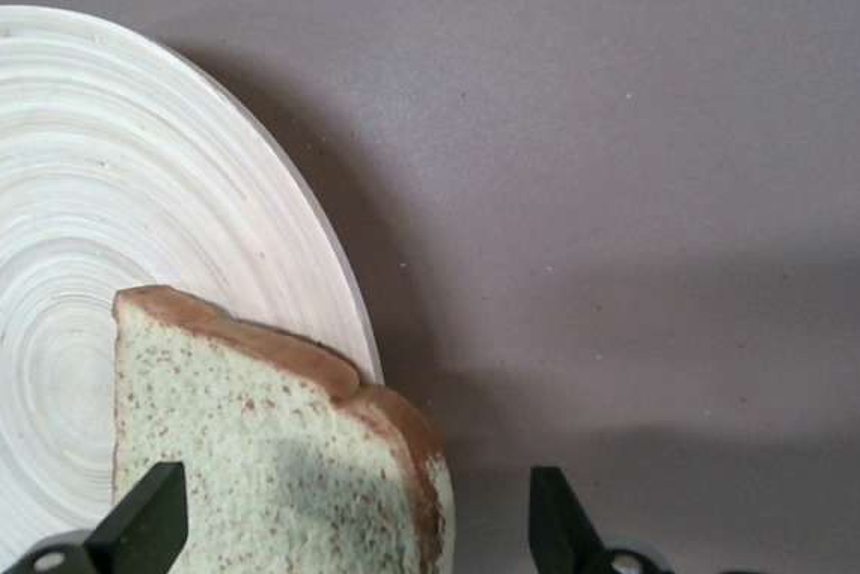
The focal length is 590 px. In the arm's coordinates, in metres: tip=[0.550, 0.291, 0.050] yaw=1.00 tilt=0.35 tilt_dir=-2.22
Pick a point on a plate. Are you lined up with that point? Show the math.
Plate: pixel (53, 249)
Spot straight below the gripper: (363, 478)
Error right in the image: about -0.146 m
Error up in the image: about 0.062 m
Image right, in the arm's axes = (cos(yaw), sin(yaw)) = (cos(1.00), sin(1.00)) = (0.540, 0.841)
Image up, in the arm's axes = (-sin(yaw), cos(yaw)) = (-0.841, 0.540)
Move = error right * image right + error up * image up = -0.146 * (0.540, 0.841) + 0.062 * (-0.841, 0.540) = (-0.131, -0.089) m
New position = tip + move = (0.550, 0.291) + (-0.131, -0.089) = (0.419, 0.202) m
Distance to move = sqrt((-0.131)^2 + (-0.089)^2) = 0.158 m
Lined up (within 0.02 m)? 0.158 >= 0.02, so no
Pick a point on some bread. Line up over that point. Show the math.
Bread: pixel (279, 491)
Spot straight below the gripper: (363, 478)
Error right in the image: about -0.027 m
Error up in the image: about -0.008 m
Image right, in the arm's axes = (cos(yaw), sin(yaw)) = (cos(1.00), sin(1.00)) = (0.540, 0.841)
Image up, in the arm's axes = (-sin(yaw), cos(yaw)) = (-0.841, 0.540)
Move = error right * image right + error up * image up = -0.027 * (0.540, 0.841) + (-0.008) * (-0.841, 0.540) = (-0.008, -0.027) m
New position = tip + move = (0.550, 0.291) + (-0.008, -0.027) = (0.542, 0.264) m
Distance to move = sqrt((-0.008)^2 + (-0.027)^2) = 0.028 m
Already lined up (within 0.02 m)? 0.028 >= 0.02, so no
